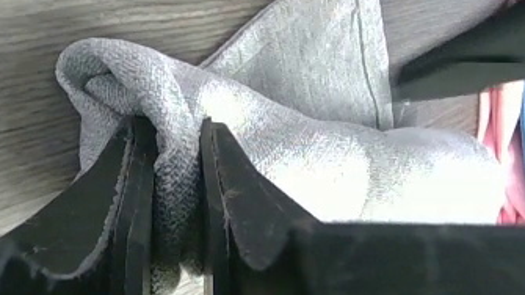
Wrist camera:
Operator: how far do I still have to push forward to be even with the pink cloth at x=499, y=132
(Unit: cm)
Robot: 12.4 cm
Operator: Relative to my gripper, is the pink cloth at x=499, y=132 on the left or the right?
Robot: right
